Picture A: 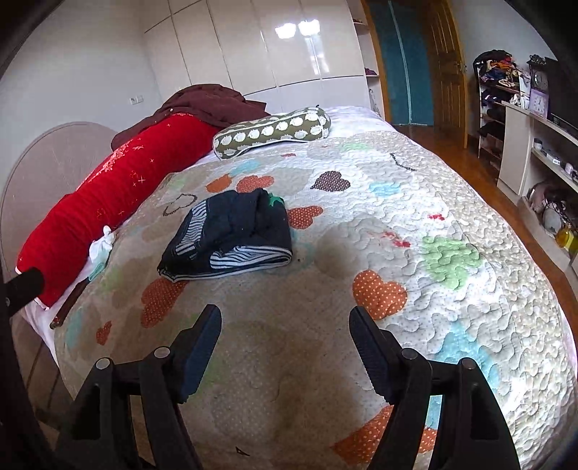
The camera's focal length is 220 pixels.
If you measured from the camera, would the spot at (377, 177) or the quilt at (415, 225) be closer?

The quilt at (415, 225)

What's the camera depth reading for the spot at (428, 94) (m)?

Approximately 2.041 m

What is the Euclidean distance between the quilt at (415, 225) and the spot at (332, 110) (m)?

Approximately 1.145 m

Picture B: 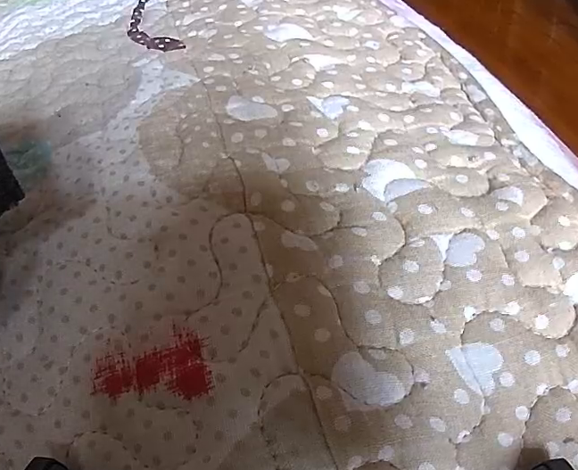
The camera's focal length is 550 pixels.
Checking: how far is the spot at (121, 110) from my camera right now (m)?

Approximately 0.184 m

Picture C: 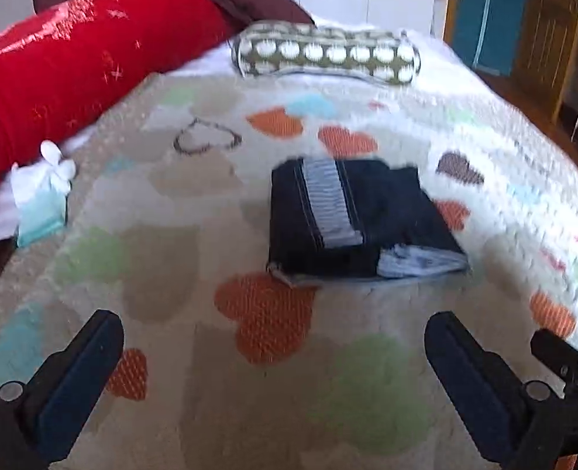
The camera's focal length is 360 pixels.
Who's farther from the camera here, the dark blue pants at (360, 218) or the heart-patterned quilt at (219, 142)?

The heart-patterned quilt

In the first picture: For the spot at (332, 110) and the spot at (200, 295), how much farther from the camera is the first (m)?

Approximately 0.832 m

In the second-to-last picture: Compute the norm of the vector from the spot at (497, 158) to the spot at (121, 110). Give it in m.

Approximately 0.126 m

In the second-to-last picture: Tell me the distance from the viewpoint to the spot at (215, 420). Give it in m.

Approximately 0.104 m

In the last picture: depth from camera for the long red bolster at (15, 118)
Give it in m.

Approximately 0.377 m

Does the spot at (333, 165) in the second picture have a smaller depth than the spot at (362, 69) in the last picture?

Yep

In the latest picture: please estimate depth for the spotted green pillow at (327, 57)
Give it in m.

Approximately 0.693 m

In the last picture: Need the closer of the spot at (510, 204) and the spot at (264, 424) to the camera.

The spot at (264, 424)

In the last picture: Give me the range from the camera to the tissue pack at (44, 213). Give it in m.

Approximately 0.358 m

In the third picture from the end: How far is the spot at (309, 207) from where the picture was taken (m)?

Approximately 0.357 m

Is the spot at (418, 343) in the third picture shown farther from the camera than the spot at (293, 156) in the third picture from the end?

Nope

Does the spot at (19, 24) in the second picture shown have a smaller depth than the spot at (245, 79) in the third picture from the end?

Yep

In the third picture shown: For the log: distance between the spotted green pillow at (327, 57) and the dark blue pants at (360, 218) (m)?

Approximately 0.523 m

